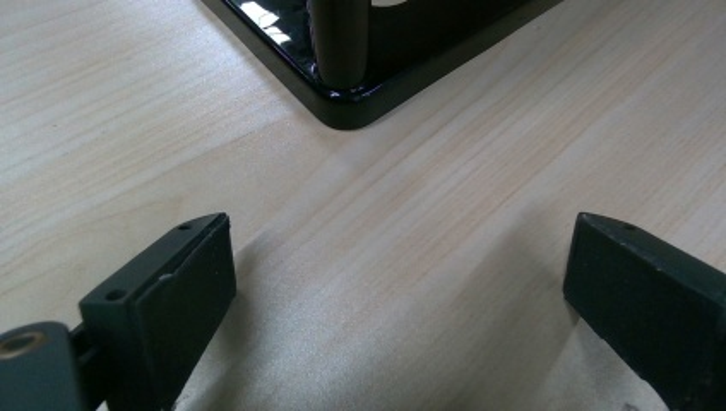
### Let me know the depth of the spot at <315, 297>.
Approximately 9.8 cm.

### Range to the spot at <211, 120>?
Estimated at 12.5 cm.

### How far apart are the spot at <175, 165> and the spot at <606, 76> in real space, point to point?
Estimated: 15.4 cm.

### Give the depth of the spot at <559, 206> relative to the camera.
Maybe 11.1 cm.

